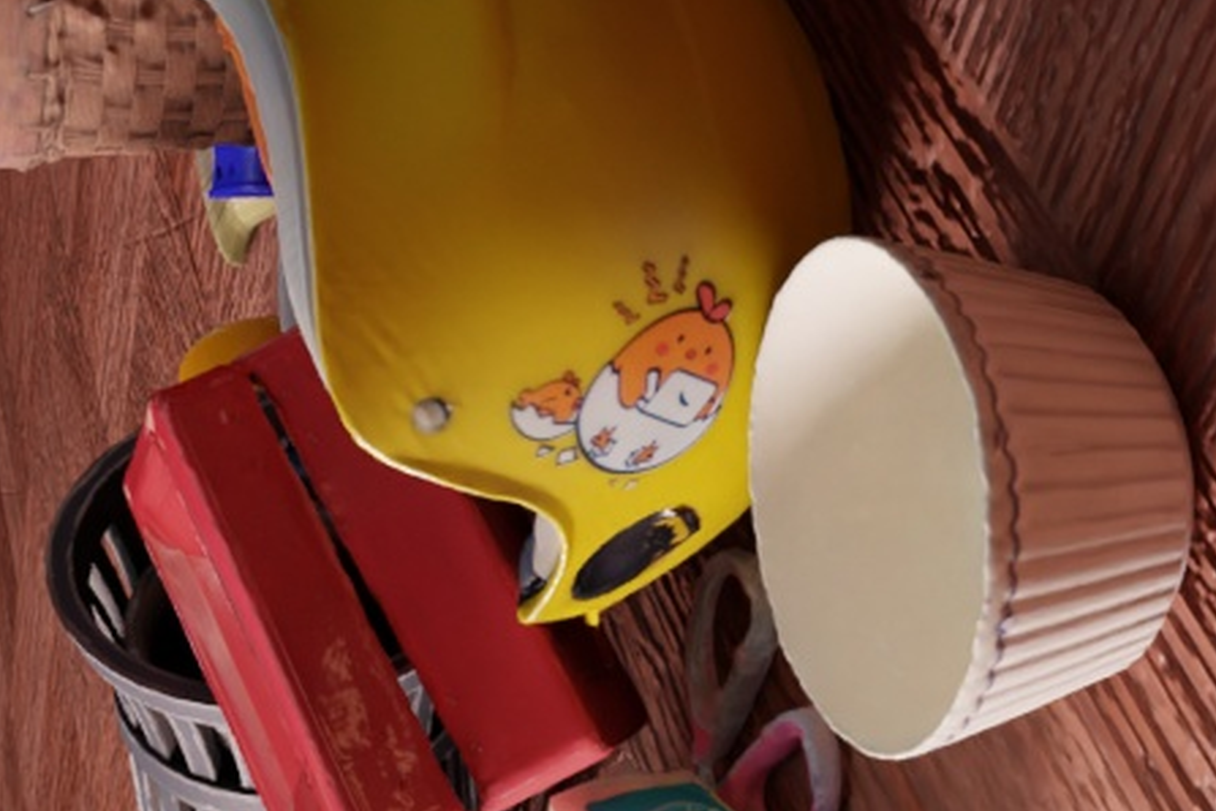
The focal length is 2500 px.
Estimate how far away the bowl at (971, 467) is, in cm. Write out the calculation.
Opposite edges: (909, 246), (909, 759)
Actual size: about 11.5 cm
Size in the image = 759 - 246 = 513 px
Depth = focal length * actual size / size in the image = 2500 * 11.5 / 513 = 56.0 cm
